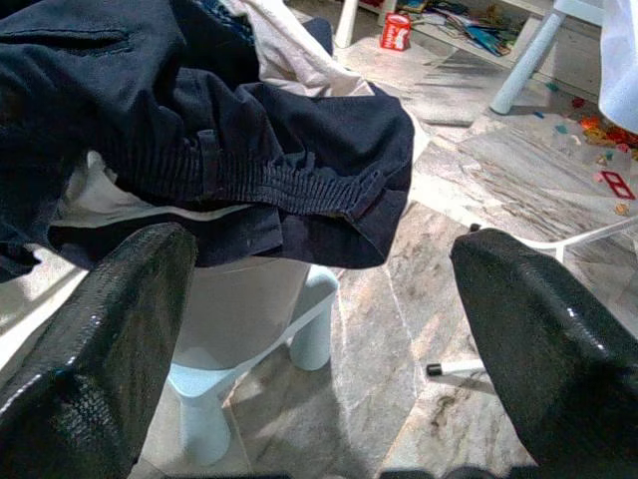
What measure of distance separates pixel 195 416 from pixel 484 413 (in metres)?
0.591

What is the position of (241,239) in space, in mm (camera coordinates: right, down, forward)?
(-51, 1, 268)

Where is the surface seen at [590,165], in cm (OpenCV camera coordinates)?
(101.6, -27.4, 150.8)

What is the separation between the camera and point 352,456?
0.758 metres

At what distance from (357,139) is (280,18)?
109 mm

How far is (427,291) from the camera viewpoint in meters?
1.017

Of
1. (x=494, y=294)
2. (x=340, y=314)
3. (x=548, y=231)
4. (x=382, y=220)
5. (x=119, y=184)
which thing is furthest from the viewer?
(x=548, y=231)

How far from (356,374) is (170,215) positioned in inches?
27.37

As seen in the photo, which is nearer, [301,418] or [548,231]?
[301,418]

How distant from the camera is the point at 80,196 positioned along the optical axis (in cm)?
22.7

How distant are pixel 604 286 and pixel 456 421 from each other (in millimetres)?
639

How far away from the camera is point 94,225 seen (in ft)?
0.800

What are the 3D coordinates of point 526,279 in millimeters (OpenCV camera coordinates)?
(37, 7, 72)

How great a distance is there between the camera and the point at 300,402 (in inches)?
31.66

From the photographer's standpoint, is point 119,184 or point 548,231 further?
point 548,231

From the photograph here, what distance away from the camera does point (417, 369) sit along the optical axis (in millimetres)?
882

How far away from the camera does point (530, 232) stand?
1.220 meters

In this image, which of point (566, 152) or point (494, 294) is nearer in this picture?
point (494, 294)

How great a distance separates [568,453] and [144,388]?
2.90 inches

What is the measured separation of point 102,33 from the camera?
0.196 m

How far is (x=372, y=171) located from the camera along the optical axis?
296 millimetres

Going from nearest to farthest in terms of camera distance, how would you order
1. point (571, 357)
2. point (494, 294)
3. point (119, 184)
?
1. point (571, 357)
2. point (494, 294)
3. point (119, 184)

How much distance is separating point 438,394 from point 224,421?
44.4 centimetres
